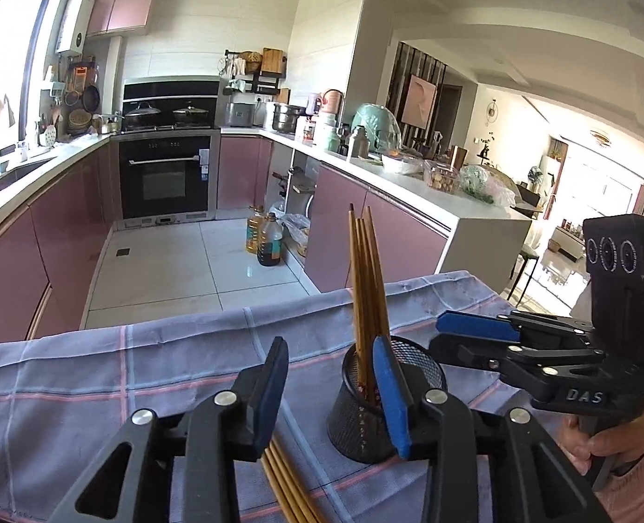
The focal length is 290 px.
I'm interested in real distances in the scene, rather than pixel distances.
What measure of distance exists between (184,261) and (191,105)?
1.419m

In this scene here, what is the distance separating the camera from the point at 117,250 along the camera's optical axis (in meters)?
1.725

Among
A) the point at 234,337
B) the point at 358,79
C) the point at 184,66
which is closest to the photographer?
the point at 234,337

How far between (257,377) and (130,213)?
8.117ft

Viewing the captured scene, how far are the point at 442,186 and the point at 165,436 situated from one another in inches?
43.79

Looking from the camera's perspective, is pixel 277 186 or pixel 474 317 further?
pixel 277 186

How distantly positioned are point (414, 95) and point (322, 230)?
2947mm

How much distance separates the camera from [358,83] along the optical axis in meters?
1.612

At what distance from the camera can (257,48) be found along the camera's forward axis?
2.178 metres

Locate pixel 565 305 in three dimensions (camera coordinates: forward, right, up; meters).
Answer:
(2.763, 3.252, -0.557)

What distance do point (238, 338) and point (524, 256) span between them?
7.102 ft

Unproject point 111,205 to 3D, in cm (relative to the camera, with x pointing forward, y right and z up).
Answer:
(178.7, -166.8, 45.7)

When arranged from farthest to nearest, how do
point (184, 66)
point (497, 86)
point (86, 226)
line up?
point (497, 86) > point (184, 66) > point (86, 226)

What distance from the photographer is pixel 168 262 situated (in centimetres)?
171.9

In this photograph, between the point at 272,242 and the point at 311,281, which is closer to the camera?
the point at 311,281

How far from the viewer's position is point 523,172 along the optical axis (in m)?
4.799

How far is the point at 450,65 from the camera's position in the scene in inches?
124.95

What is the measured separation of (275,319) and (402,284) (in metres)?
0.251

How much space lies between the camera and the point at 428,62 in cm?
307.2

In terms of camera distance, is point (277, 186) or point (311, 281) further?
point (277, 186)

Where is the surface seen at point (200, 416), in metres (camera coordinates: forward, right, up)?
(0.065, -0.034, -0.042)

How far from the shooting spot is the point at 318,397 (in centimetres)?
28.4

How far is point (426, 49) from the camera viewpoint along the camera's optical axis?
2.871m
